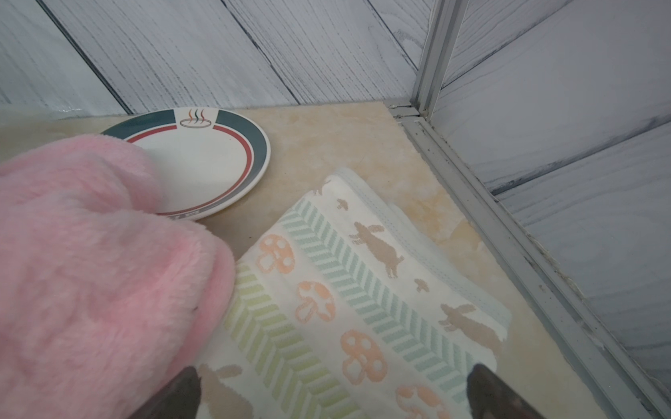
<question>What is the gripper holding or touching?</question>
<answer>The dark gripper tips are at the patterned cloth, but it isn't clear whether they are gripping it.</answer>
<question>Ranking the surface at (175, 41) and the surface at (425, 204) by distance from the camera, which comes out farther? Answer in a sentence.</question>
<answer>Of the two, the surface at (175, 41) and the surface at (425, 204), the farther is the surface at (175, 41).</answer>
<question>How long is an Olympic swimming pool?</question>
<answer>50 metres</answer>
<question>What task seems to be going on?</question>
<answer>The gripper seems to be handling or folding a patterned cloth on a table.</answer>
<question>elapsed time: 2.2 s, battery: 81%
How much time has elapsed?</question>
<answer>2.2 seconds have elapsed.</answer>
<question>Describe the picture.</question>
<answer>A patterned cloth, a fluffy pink fabric and a white plate with a coloured rim lie on a beige surface beside pale wood-look panels.</answer>
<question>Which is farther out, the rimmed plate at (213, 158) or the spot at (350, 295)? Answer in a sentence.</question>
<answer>Comparing the rimmed plate at (213, 158) with the spot at (350, 295), the object at greater depth is the rimmed plate.</answer>
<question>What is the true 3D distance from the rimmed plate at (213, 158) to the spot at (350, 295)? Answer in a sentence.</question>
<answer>A string stretched from the rimmed plate at (213, 158) to the spot at (350, 295) would measure 190mm.</answer>
